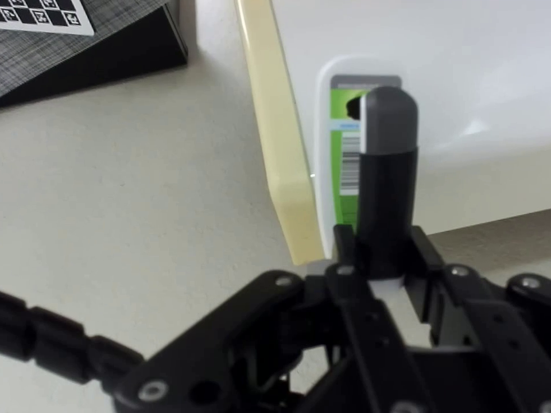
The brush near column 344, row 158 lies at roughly 17 cm from the camera.
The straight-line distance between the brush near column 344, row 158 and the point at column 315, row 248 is 9 cm.
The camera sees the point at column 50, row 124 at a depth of 63 cm.
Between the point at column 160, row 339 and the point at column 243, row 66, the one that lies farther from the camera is the point at column 243, row 66.
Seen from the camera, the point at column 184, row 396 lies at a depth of 8 cm.
